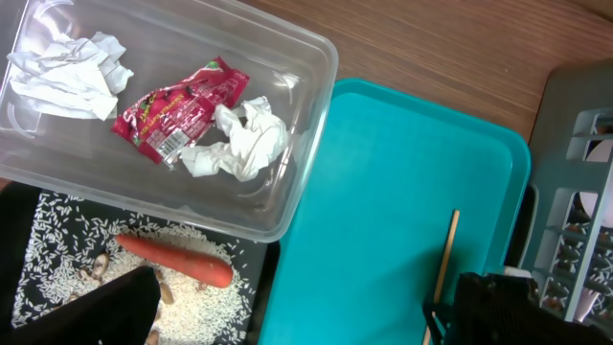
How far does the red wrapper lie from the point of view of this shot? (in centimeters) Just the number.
32.3
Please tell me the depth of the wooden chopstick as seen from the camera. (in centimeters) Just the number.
41.1
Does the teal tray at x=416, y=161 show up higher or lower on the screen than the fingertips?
higher
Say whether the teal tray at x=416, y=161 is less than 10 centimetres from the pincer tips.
no
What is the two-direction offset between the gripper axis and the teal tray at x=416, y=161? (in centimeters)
right 13.9, down 9.0
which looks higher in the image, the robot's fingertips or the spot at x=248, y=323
the robot's fingertips
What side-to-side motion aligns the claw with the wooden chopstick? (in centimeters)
right 19.8
